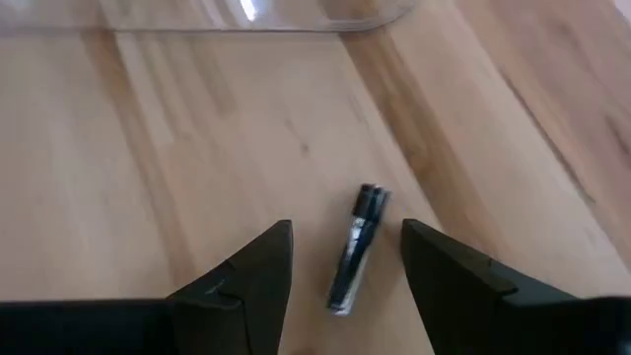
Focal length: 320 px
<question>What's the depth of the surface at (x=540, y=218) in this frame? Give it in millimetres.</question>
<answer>101 millimetres</answer>
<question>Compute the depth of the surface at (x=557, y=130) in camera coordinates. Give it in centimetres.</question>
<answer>10.4 centimetres</answer>
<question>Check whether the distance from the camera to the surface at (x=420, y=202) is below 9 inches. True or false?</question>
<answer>true</answer>
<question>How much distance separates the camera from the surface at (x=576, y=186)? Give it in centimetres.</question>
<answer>10.1 centimetres</answer>
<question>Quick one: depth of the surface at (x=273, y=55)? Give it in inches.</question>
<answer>4.9 inches</answer>
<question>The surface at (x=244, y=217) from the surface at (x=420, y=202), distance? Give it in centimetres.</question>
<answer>6.3 centimetres</answer>
